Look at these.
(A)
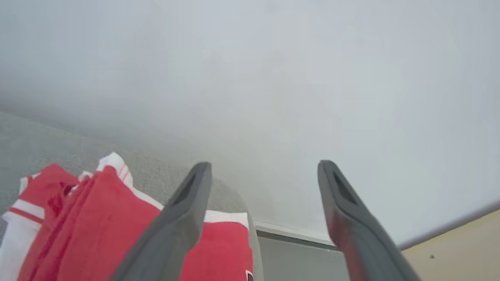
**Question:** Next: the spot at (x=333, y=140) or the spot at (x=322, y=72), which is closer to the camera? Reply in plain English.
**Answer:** In the comparison between the spot at (x=333, y=140) and the spot at (x=322, y=72), the closer to the camera is the spot at (x=322, y=72).

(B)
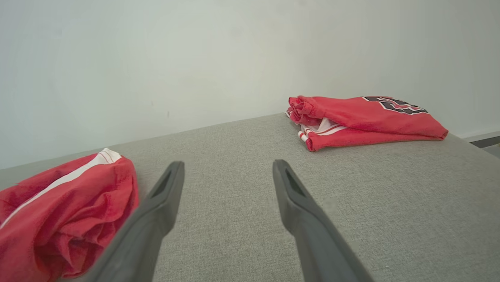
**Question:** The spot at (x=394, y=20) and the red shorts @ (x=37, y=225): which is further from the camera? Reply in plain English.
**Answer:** Depth comparison of the spot at (x=394, y=20) and the red shorts @ (x=37, y=225): the farther is the spot at (x=394, y=20).

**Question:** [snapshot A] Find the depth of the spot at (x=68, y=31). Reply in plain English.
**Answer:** The distance from the camera to the spot at (x=68, y=31) is 308mm.

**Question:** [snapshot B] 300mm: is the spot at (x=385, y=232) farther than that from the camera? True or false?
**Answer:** False.

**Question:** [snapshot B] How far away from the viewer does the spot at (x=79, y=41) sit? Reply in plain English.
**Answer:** The spot at (x=79, y=41) is at a depth of 518mm.

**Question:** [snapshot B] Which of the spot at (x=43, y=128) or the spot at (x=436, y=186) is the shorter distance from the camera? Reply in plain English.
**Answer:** The spot at (x=43, y=128) and the spot at (x=436, y=186) differ in depth, and the closer of them is the spot at (x=436, y=186).

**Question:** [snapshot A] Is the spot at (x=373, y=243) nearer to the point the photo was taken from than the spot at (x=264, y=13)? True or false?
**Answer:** True.

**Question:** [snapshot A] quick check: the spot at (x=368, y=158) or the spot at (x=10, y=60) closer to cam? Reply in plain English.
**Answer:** Looking at the spot at (x=368, y=158) and the spot at (x=10, y=60), what sits nearer the lens is the spot at (x=10, y=60).

